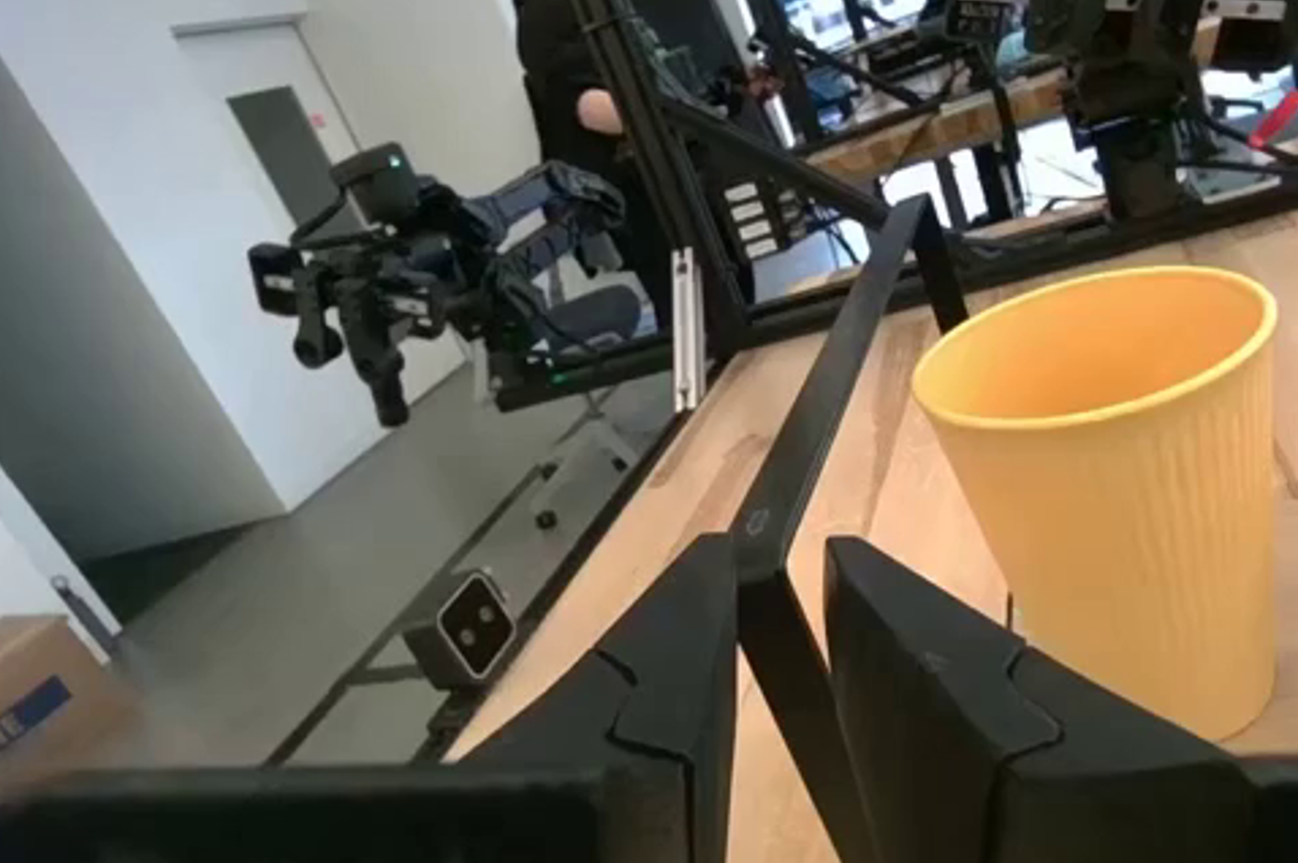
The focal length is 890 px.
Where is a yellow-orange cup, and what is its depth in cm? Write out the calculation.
Location: (1114, 481)
Opposite edges: (968, 503), (1274, 503)
Apparent span = 1274 − 968 = 306 px
Actual span ≈ 6.6 cm
Distance from the camera = focal length × actual span ÷ apparent span = 890 × 6.6 ÷ 306 = 19.2 cm
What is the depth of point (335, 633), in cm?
258.2
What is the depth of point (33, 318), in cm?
360.1
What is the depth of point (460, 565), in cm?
266.9
